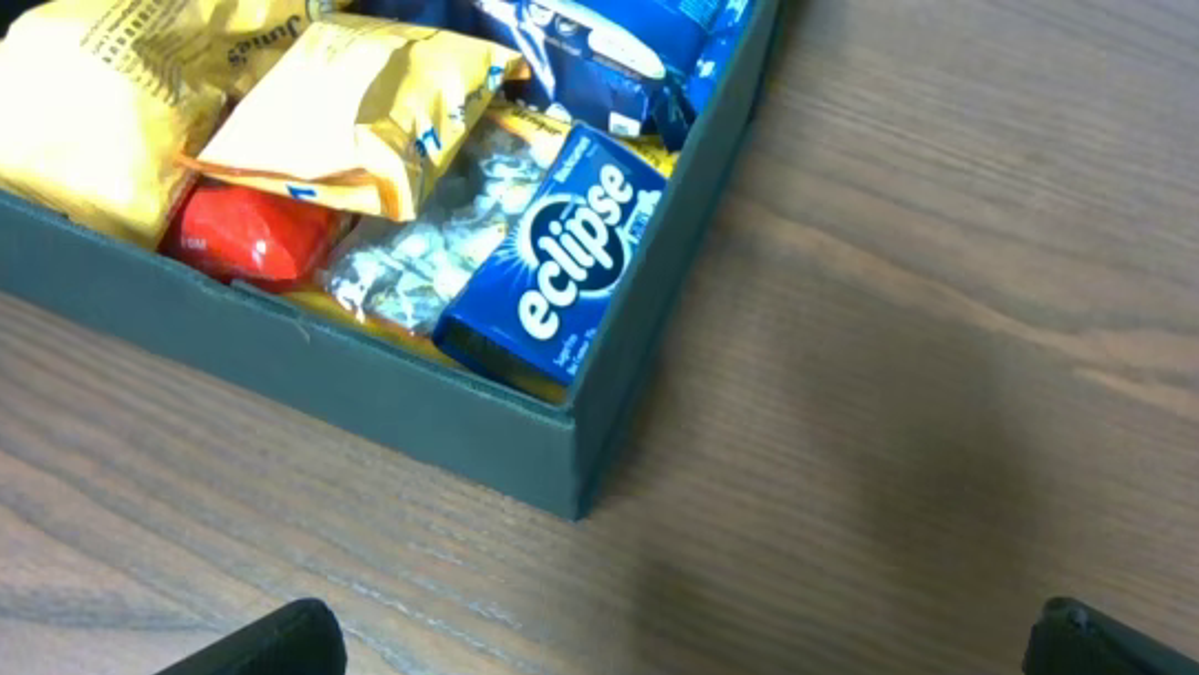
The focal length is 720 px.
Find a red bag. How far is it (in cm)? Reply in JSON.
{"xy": [255, 235], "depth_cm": 18.5}
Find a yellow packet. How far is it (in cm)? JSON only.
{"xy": [343, 131], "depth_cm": 17.0}
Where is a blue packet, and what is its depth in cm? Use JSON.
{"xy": [527, 310], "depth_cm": 17.2}
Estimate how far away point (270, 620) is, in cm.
8.4
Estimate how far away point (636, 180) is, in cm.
20.4
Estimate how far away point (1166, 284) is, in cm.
28.3
